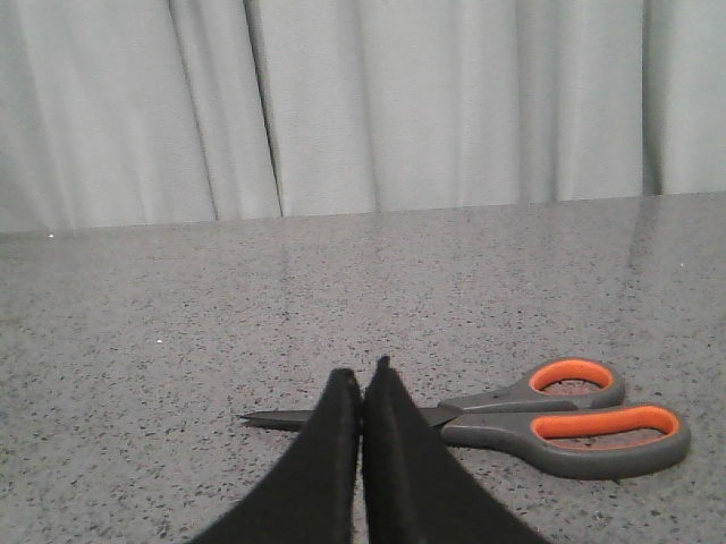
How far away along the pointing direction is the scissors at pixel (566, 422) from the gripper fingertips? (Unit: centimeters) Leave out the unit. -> 11.0
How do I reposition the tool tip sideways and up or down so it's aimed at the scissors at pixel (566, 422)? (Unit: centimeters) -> right by 9.2, then down by 8.8
